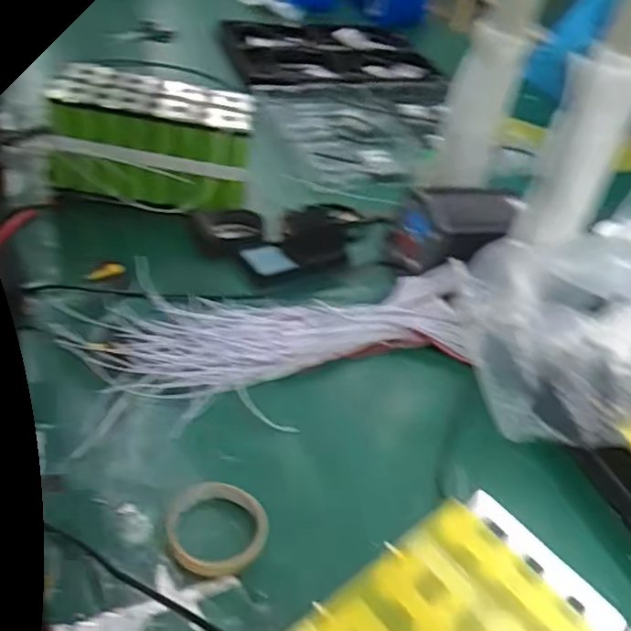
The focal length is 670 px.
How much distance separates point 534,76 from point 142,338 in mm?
1249

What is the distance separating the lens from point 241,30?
138.1 centimetres

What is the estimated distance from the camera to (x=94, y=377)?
68.4 cm

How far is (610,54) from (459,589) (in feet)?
1.83

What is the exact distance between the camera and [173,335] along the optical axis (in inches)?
29.01

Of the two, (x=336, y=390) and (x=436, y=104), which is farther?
(x=436, y=104)

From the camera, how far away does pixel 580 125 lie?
29.44 inches

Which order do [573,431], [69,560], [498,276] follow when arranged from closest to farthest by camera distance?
[69,560] → [573,431] → [498,276]

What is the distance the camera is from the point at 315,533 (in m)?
0.69

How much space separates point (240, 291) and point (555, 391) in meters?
0.38

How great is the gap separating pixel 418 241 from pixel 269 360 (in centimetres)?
30.1

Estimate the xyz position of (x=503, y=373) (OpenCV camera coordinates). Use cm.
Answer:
(19.4, 6.0, 68.6)

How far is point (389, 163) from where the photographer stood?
1130mm

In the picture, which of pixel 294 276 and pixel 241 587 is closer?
pixel 241 587

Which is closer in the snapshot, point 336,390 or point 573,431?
point 573,431

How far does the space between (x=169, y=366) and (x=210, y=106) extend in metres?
0.38

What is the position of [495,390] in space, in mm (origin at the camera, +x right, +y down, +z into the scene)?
(188, 78, 698)

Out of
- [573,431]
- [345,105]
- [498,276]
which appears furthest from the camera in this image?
[345,105]

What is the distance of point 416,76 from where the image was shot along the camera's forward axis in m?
1.41

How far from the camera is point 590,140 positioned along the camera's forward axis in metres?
0.75

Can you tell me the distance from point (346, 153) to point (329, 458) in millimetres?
645

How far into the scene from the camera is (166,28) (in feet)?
4.38

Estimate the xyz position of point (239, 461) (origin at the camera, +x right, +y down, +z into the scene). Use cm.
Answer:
(-7.5, 14.4, 65.8)
